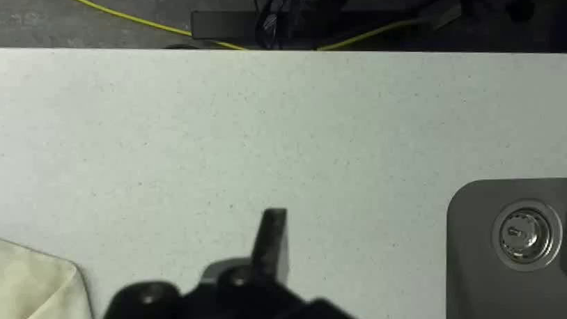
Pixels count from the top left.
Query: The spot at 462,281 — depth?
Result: roughly 26.7 inches
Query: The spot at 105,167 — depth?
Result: roughly 23.3 inches
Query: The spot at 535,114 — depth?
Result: roughly 23.8 inches
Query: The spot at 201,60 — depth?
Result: roughly 23.2 inches
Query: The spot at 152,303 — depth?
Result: roughly 4.2 inches
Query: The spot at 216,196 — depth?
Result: roughly 23.6 inches
